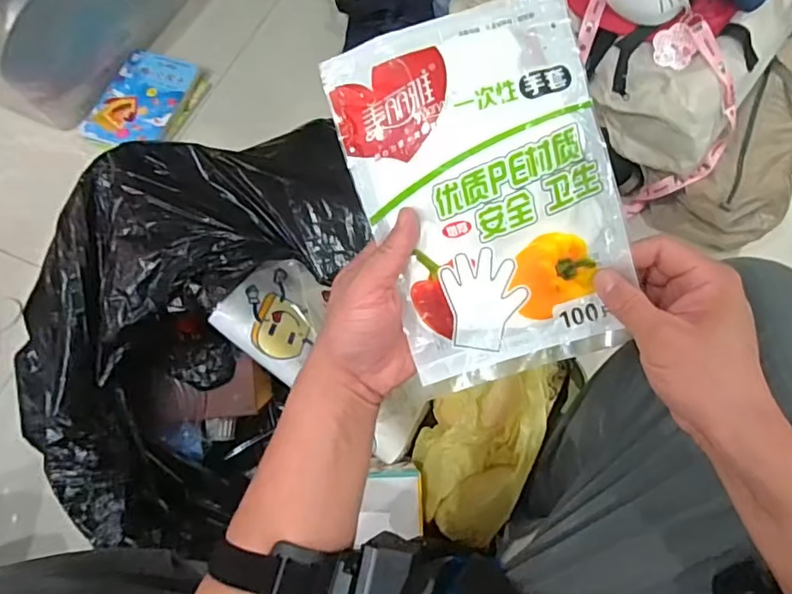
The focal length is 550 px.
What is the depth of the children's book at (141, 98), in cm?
106.5
